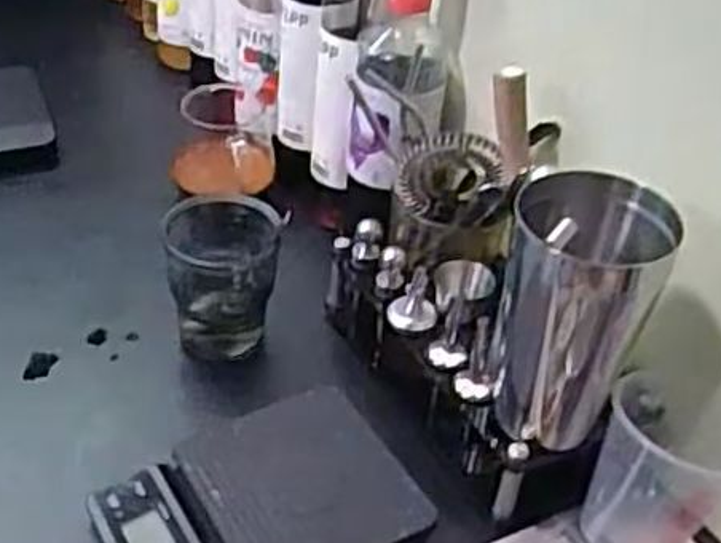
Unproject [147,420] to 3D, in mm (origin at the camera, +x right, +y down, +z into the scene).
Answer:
(-156, 110, 702)

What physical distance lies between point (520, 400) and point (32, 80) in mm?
663

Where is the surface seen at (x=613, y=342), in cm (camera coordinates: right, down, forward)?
(14.3, 4.1, 58.8)

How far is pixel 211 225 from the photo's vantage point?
0.755 meters

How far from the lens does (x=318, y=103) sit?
0.858m

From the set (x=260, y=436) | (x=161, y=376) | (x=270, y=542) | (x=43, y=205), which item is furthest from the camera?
(x=43, y=205)

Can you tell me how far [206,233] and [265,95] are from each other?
0.794 feet

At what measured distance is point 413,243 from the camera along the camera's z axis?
2.505 ft

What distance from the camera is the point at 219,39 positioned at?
1021mm

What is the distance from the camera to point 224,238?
756 mm

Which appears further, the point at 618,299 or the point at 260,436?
the point at 260,436

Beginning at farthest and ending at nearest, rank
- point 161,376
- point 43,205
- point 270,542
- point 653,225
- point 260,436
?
point 43,205 > point 161,376 > point 260,436 > point 270,542 > point 653,225

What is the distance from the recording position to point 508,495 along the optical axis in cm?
65.2

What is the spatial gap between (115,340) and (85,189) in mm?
228

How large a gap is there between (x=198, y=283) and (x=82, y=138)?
0.360 metres

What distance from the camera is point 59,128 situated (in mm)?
985

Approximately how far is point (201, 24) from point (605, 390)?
2.120ft

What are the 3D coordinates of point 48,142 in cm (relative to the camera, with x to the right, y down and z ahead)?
(-31.6, -13.1, 95.6)

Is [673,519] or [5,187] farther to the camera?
[5,187]

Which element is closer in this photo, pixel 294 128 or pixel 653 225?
pixel 653 225

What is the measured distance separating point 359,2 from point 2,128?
0.389 metres

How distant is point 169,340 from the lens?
2.525ft

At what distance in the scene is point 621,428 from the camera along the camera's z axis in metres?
0.620
